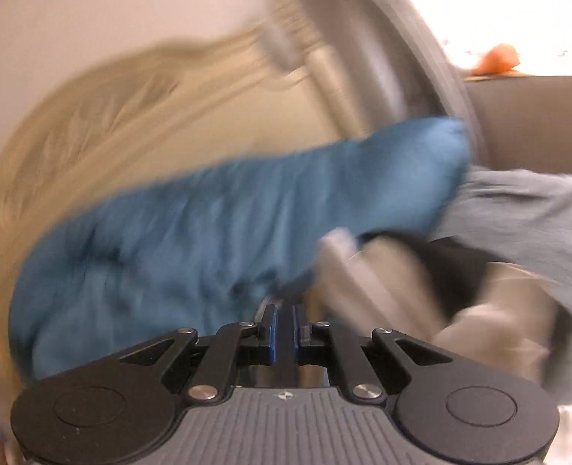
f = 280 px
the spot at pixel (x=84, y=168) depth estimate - 0.681 m
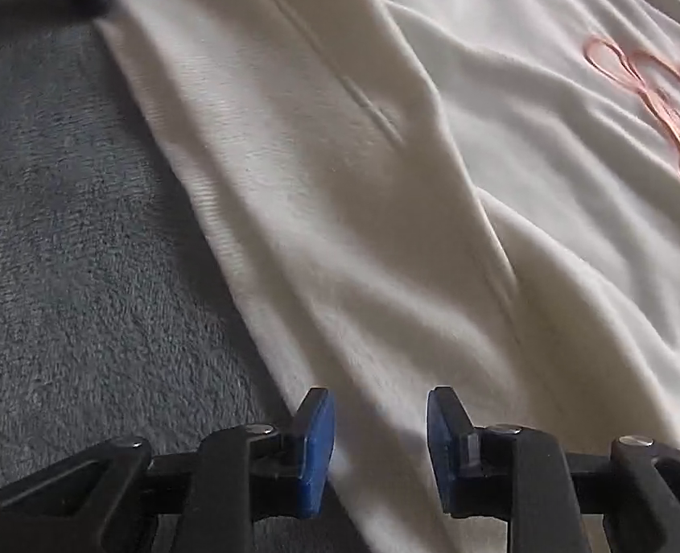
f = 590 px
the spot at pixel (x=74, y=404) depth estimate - 0.150 m
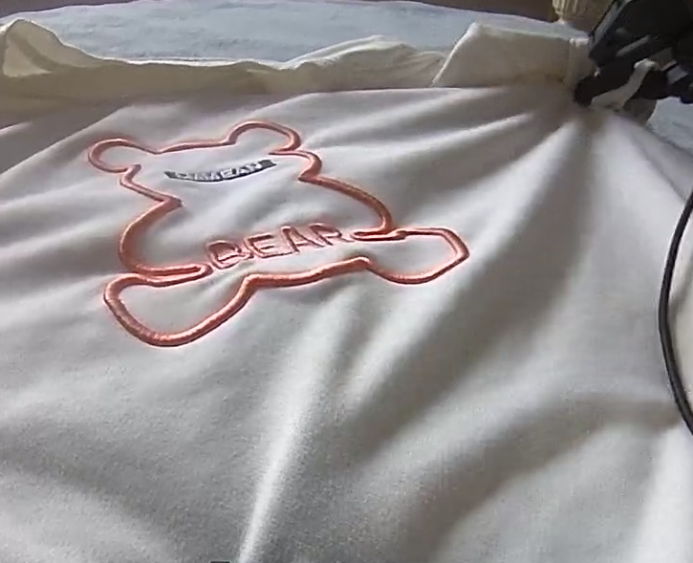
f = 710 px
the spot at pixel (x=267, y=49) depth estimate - 0.533 m
